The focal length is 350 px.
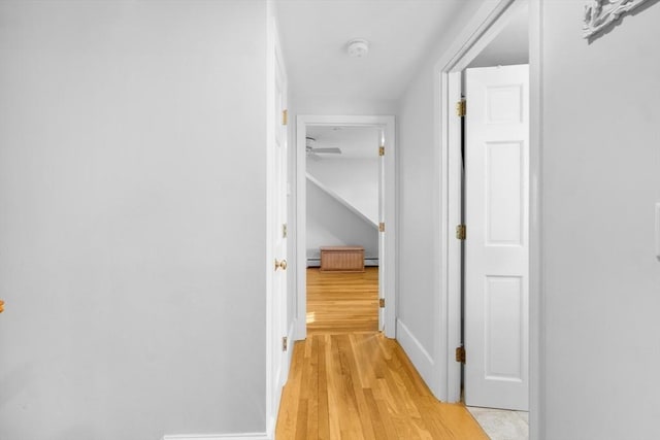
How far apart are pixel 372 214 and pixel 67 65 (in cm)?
622

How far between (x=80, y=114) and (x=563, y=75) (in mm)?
1859

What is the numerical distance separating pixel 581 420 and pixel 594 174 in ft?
2.50

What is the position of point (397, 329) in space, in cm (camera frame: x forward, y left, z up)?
(328, -64, -103)

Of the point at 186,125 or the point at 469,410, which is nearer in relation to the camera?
the point at 186,125

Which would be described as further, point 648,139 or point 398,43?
point 398,43

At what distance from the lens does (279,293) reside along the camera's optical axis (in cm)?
215

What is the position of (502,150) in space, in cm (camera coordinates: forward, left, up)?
(207, -103, 41)

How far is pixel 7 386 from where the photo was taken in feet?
4.78

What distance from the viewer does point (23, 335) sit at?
147 centimetres

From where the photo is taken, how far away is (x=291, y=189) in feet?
10.5

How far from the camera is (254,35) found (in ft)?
5.02

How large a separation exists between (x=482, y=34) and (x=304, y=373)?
2405 mm

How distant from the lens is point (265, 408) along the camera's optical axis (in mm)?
1526

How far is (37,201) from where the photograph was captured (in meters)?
1.48

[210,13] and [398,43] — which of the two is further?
[398,43]

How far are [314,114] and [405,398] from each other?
244cm

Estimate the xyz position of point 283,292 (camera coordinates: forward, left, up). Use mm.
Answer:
(2336, 314, -484)

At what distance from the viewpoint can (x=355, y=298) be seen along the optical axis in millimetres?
4918

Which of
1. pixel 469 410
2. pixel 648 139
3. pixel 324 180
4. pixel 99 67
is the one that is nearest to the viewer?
pixel 648 139

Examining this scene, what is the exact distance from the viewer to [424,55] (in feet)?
7.82

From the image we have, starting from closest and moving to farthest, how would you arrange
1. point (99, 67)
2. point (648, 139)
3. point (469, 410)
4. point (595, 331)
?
point (648, 139) < point (595, 331) < point (99, 67) < point (469, 410)

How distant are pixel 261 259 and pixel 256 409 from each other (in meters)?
0.66
